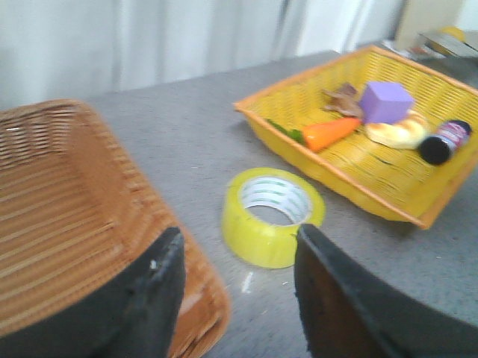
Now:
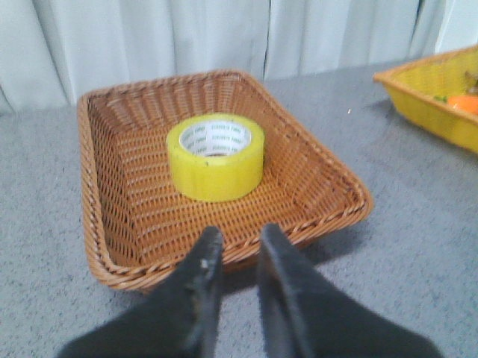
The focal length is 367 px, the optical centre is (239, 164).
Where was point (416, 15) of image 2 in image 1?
[280, 19]
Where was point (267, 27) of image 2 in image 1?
[113, 36]
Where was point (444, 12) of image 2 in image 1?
[305, 16]
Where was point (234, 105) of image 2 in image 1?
[72, 144]
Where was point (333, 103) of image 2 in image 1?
[196, 125]
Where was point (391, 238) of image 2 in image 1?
[245, 312]
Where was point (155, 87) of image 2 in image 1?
out of view
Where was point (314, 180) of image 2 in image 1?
hidden
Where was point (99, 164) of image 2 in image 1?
out of view
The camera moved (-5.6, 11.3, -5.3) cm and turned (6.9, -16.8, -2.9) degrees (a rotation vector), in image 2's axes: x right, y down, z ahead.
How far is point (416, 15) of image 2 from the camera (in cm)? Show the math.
Same point in image 1: (280, 19)
Lens distortion: small
Without the rotation = (280, 19) rotated by (-6.9, 16.8, 2.9) degrees = (399, 64)
Disparity in y = 64 − 15 = 49 px
Pixels from centre = 64 − 164 = -100 px
Depth = (focal length × move down − pixels from centre × move ahead) ÷ disparity = (367 × 11.3 − (-100) × (-5.3)) ÷ 49 = (4147.1 − 530) ÷ 49 = 3617.1 ÷ 49 = 73.8 cm
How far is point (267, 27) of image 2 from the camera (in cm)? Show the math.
Same point in image 1: (113, 36)
Lens distortion: small
Without the rotation = (113, 36) rotated by (-6.9, 16.8, 2.9) degrees = (232, 86)
Disparity in y = 86 − 27 = 59 px
Pixels from centre = 86 − 164 = -78 px
Depth = (focal length × move down − pixels from centre × move ahead) ÷ disparity = (367 × 11.3 − (-78) × (-5.3)) ÷ 59 = (4147.1 − 413.4) ÷ 59 = 3733.7 ÷ 59 = 63.3 cm
